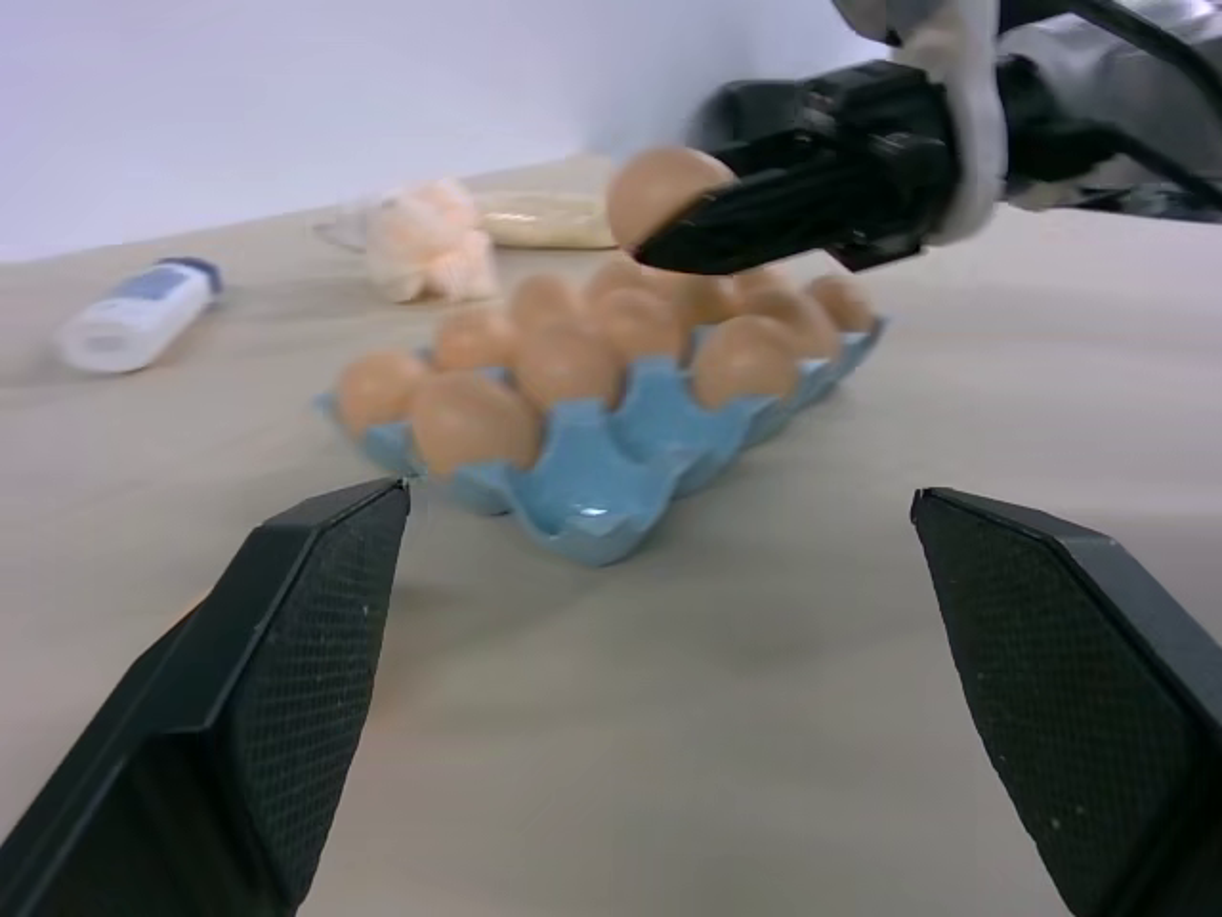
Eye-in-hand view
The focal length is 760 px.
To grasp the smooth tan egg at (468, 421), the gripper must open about 4.2 cm.
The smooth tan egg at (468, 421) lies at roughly 23.5 cm from the camera.
